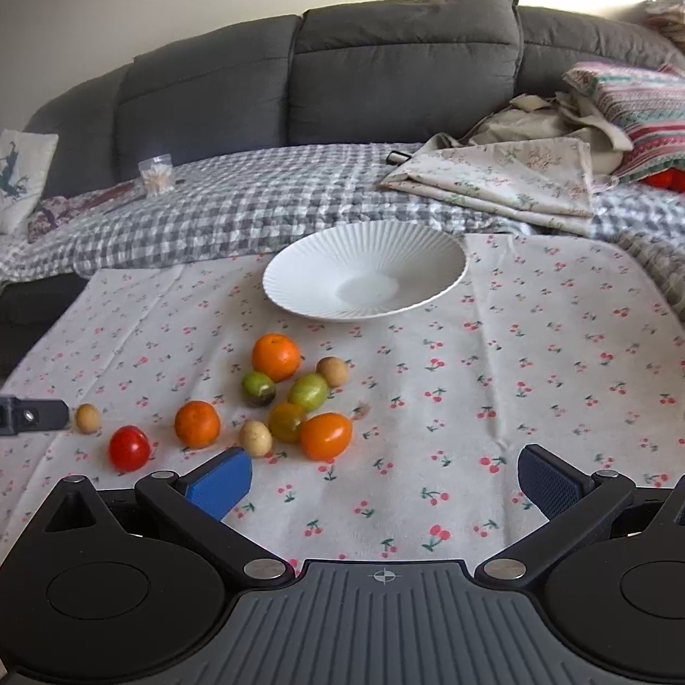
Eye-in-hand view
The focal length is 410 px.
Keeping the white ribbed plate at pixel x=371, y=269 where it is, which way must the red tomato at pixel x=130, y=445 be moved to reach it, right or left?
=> right
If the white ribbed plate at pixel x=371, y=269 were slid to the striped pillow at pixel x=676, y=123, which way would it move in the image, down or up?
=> up
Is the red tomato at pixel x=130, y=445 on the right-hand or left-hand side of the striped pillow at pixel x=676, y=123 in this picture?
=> left
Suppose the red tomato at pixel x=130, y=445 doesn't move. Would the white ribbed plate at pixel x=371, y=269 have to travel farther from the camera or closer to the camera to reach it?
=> closer
